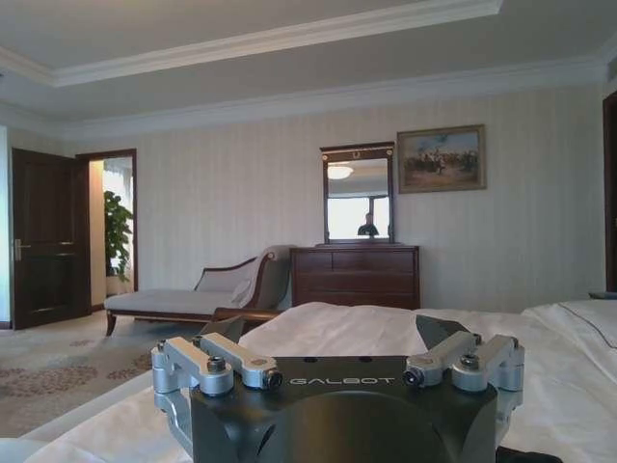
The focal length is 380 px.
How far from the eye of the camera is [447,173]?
11.630 feet

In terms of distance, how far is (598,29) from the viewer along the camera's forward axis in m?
2.818

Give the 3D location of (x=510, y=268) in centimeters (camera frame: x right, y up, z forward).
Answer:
(178.9, -29.3, 340.4)

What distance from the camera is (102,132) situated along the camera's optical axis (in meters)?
4.589

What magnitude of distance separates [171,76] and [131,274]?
105.70 inches

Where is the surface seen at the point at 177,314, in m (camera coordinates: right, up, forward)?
(-1.217, -0.721, 3.470)

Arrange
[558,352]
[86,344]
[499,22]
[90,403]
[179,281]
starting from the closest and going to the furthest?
[558,352] < [90,403] < [499,22] < [86,344] < [179,281]

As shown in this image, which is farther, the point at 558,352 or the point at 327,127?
the point at 327,127

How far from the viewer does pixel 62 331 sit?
384.4 centimetres

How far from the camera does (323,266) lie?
341.4 cm

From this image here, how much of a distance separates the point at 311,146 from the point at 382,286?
63.46 inches

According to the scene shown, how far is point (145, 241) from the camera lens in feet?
14.490

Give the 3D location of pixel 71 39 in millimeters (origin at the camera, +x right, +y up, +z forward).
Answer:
(-1889, 1554, 2981)

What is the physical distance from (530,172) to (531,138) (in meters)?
0.300

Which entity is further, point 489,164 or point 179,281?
point 179,281

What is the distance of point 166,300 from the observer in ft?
11.951

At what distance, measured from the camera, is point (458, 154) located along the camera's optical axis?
352.1 centimetres

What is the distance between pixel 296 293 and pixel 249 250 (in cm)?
86.8

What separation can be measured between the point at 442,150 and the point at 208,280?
2711 millimetres

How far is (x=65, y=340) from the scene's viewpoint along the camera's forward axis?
138.29 inches

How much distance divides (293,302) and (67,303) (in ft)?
9.622

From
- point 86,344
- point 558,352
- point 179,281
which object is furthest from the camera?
point 179,281
